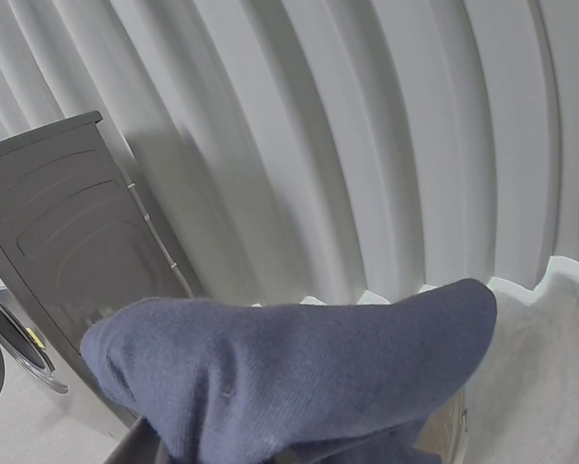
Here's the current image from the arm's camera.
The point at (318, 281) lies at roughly 37.9 in from the camera.
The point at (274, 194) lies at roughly 34.6 in from the camera.
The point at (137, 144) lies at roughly 30.0 in from the camera.
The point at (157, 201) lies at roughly 32.9 in from the camera.
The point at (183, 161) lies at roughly 33.0 in from the camera.
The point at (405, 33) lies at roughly 23.0 in from the camera.
